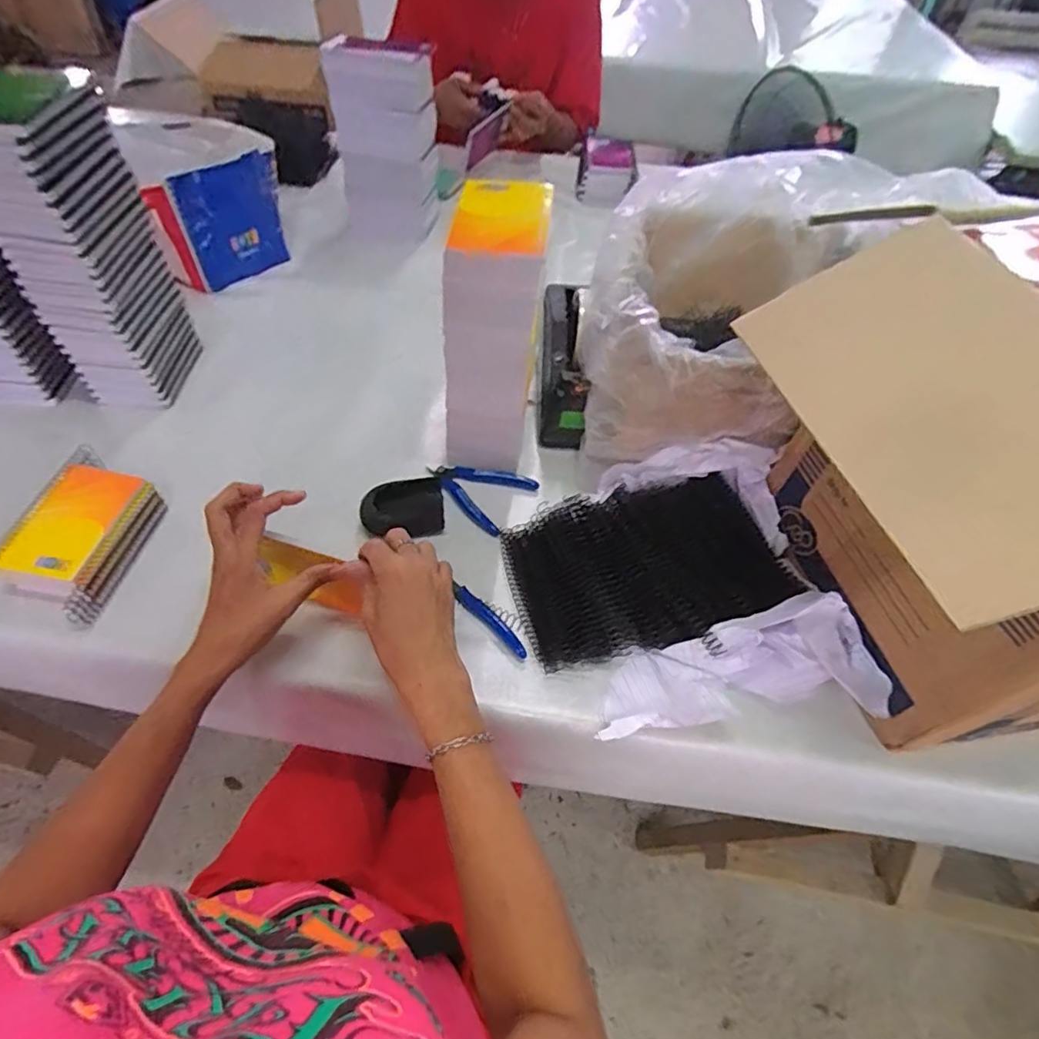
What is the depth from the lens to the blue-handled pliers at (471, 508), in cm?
63.3
